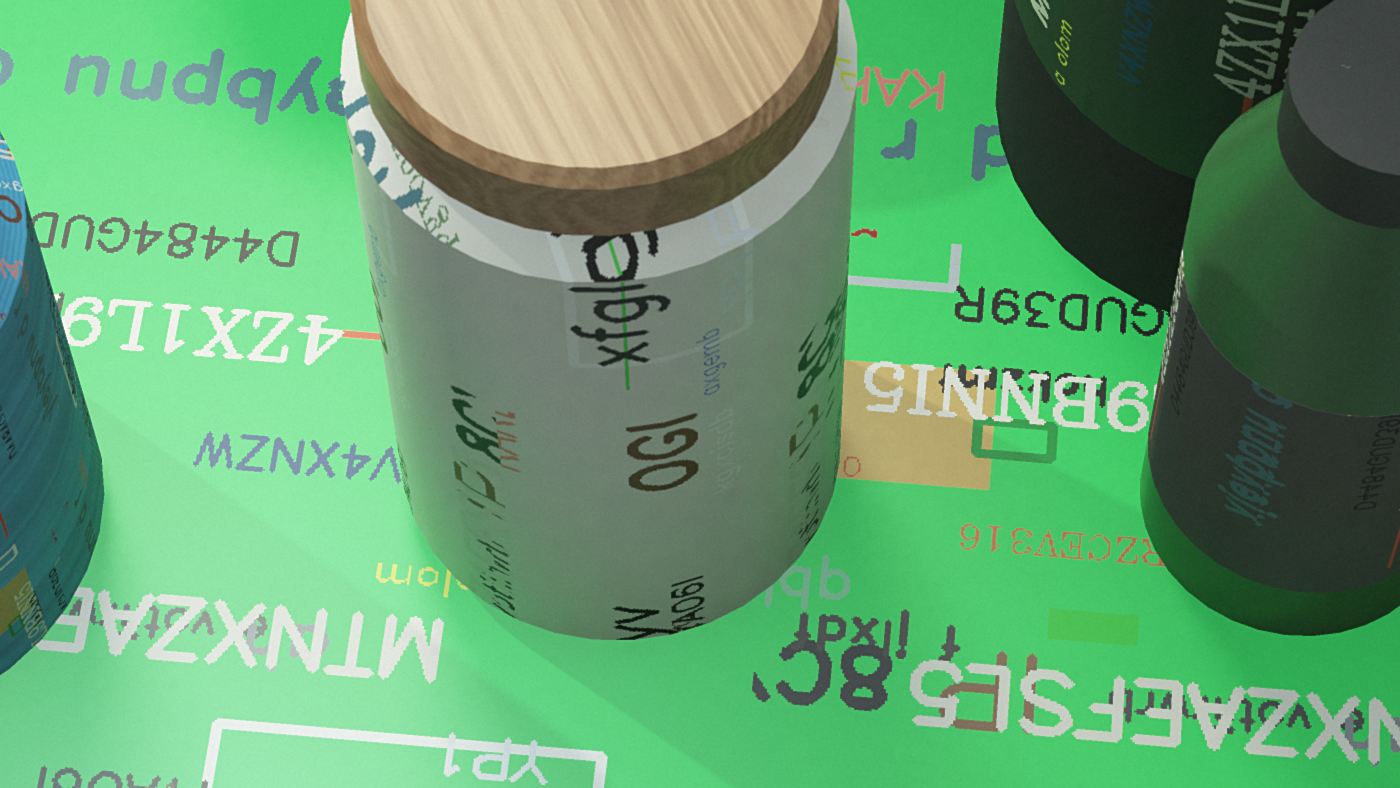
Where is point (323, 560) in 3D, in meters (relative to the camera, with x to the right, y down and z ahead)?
(-0.059, 0.026, 0.616)

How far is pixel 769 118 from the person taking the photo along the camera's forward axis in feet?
1.64

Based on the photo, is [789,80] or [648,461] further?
[648,461]

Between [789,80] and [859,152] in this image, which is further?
[859,152]

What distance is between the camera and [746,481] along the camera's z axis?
0.57m

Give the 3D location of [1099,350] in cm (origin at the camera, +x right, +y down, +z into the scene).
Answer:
(6.4, -0.7, 63.3)

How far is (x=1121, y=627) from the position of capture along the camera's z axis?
23.96 inches

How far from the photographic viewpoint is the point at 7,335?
544 mm

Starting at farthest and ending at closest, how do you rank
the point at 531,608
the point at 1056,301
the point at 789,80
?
1. the point at 1056,301
2. the point at 531,608
3. the point at 789,80

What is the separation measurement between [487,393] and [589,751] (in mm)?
79

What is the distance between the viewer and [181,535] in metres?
0.62

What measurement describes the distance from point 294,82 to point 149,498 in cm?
8.1

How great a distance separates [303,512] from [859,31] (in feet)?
0.42

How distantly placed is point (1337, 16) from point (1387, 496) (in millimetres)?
81

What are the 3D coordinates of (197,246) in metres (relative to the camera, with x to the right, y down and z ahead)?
(-0.082, -0.024, 0.644)

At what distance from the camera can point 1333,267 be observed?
52.9cm

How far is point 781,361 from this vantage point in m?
0.55

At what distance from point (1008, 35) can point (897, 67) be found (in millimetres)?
34

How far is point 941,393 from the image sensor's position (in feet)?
2.06

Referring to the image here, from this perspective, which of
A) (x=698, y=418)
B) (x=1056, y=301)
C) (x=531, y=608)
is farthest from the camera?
(x=1056, y=301)

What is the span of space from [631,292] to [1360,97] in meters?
0.10

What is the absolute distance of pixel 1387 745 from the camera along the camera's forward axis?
1.963 ft

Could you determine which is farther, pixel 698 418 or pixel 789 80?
pixel 698 418
